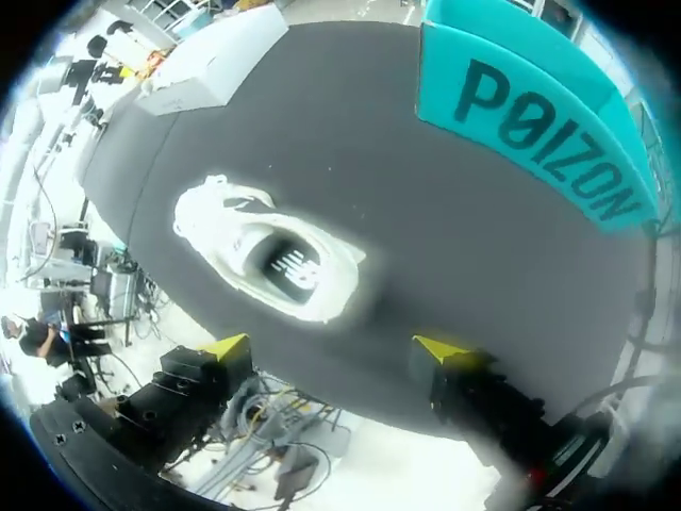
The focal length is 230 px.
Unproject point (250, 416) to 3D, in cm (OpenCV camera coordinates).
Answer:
(-38.7, 74.3, 81.2)

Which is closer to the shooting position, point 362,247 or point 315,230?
point 315,230

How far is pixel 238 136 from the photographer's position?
31.7 centimetres

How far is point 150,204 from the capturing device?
1.208 ft

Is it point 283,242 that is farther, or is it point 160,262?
point 160,262

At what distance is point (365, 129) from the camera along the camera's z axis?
0.877ft

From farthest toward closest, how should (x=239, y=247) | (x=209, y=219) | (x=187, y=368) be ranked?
1. (x=209, y=219)
2. (x=239, y=247)
3. (x=187, y=368)

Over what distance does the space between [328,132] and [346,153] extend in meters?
0.047

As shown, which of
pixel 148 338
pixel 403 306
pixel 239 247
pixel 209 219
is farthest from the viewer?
pixel 148 338

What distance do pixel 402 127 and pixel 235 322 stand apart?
356mm

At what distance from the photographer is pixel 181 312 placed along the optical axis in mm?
1253

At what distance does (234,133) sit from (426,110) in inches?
12.08

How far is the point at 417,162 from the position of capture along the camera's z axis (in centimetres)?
24.9

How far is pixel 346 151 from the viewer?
271 mm

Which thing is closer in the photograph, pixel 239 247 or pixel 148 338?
pixel 239 247

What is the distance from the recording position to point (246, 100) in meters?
0.324

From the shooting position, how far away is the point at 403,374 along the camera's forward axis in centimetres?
23.7

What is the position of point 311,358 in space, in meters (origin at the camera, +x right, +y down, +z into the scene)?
(-0.028, 0.126, 0.263)

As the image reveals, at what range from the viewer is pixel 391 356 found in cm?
24.2

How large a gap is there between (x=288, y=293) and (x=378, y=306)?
0.101m

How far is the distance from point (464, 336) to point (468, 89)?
0.282 m

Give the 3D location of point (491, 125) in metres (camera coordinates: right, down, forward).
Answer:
(0.190, -0.160, 0.184)

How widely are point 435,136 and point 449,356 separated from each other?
277 mm
